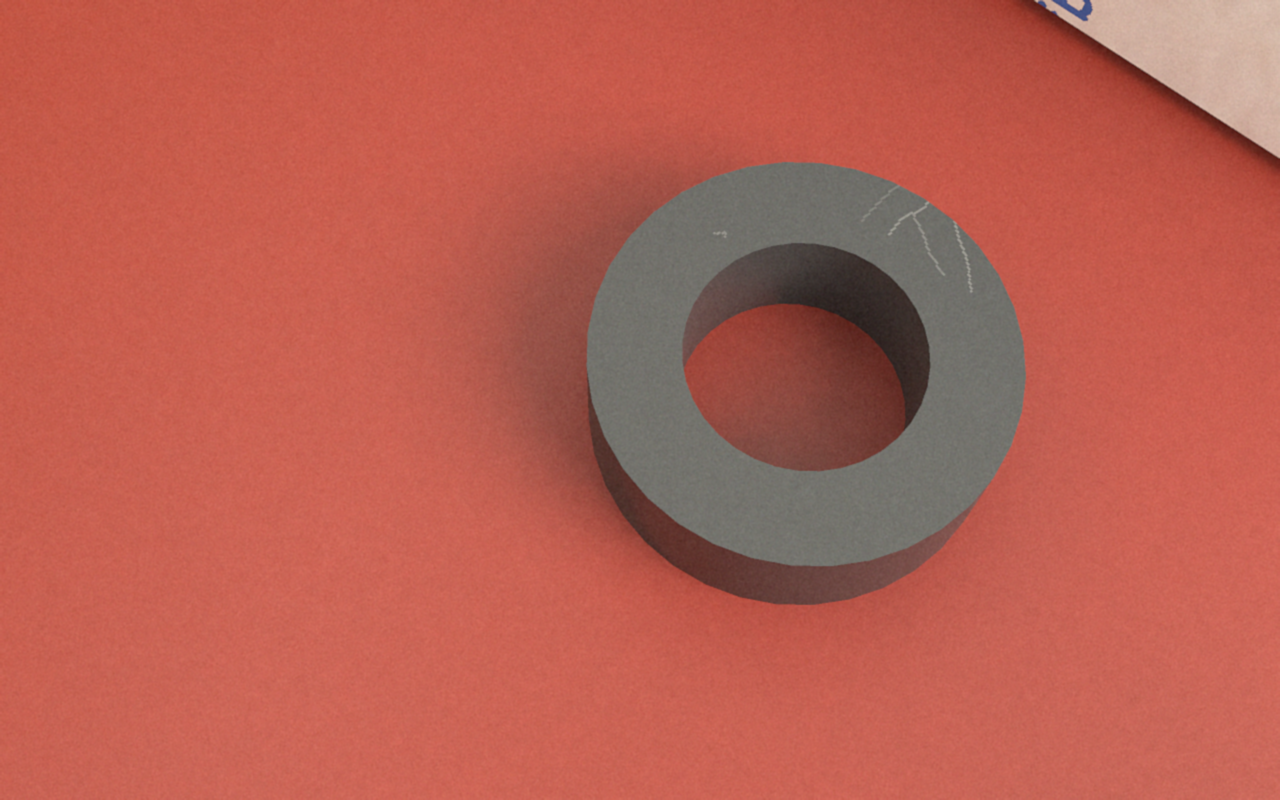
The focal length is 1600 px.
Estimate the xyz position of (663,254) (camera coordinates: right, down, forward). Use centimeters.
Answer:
(0.3, -1.9, 21.0)

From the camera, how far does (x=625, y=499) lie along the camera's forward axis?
209 millimetres

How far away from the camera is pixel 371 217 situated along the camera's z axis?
233 mm

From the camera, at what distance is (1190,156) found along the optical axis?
9.42 inches

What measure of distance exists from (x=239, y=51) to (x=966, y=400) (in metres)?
0.122

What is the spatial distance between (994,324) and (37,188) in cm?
13.9

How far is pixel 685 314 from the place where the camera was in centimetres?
20.7

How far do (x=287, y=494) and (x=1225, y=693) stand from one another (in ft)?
0.418

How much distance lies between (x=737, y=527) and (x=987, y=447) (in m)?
0.033

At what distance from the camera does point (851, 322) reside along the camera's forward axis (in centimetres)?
22.8

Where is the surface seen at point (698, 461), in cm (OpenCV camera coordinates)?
(0.7, 0.8, 20.0)

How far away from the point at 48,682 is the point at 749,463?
95 millimetres

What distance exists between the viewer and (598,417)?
0.202m

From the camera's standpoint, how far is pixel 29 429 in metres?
0.220

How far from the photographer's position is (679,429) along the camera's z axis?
0.201 m

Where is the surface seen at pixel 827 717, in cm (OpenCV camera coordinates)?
(2.4, 4.1, 20.7)

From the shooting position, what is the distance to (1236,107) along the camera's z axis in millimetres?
233

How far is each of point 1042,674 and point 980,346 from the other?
0.044 metres

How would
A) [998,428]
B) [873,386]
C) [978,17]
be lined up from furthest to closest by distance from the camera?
[978,17] > [873,386] > [998,428]

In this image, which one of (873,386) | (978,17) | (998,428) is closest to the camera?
(998,428)

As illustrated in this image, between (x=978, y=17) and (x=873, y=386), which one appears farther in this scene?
(x=978, y=17)
